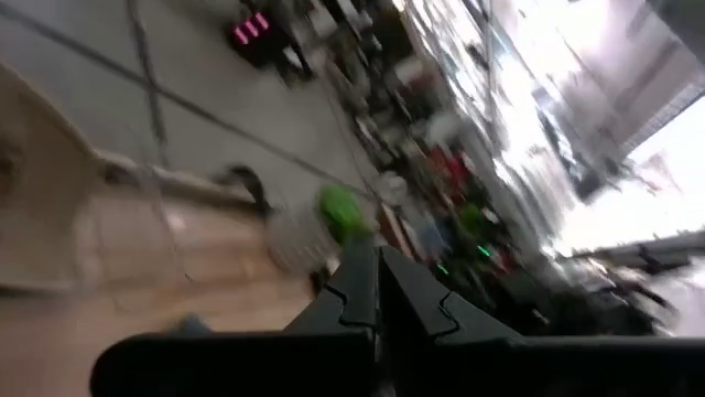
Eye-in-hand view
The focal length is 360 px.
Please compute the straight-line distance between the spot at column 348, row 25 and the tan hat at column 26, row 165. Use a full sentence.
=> The real-world distance between the spot at column 348, row 25 and the tan hat at column 26, row 165 is approximately 4.20 m.
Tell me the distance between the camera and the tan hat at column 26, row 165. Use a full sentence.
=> The tan hat at column 26, row 165 lies at roughly 0.30 m from the camera.
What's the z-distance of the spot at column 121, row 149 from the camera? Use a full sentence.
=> From the viewpoint of this photo, the spot at column 121, row 149 is 1.60 m away.
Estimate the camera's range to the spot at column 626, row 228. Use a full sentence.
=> From where the picture was taken, the spot at column 626, row 228 is about 3.57 m away.
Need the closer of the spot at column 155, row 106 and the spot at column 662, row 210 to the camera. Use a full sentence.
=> Between the spot at column 662, row 210 and the spot at column 155, row 106, the nearer to the camera turns out to be the spot at column 155, row 106.
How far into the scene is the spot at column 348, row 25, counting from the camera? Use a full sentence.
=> The z-distance from the camera to the spot at column 348, row 25 is 4.02 m.
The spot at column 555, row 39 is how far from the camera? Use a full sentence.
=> The spot at column 555, row 39 lies at roughly 3.62 m from the camera.
